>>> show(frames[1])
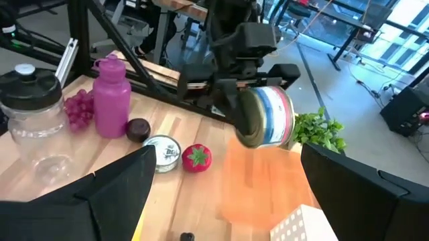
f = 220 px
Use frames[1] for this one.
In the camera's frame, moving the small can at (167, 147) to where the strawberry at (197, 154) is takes 6.8 cm to the right, 1.3 cm down and 2.2 cm back.
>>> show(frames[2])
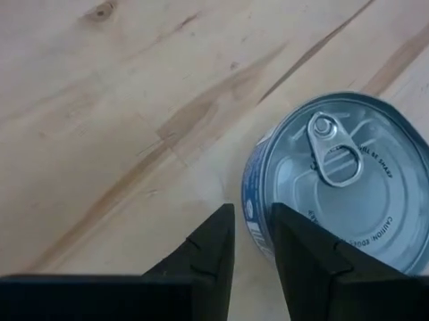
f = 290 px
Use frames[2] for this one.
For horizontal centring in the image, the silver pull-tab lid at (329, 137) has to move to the left.
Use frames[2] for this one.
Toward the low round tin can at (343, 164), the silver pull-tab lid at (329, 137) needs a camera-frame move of 0.6 cm to the right, 1.1 cm down and 0.0 cm back.
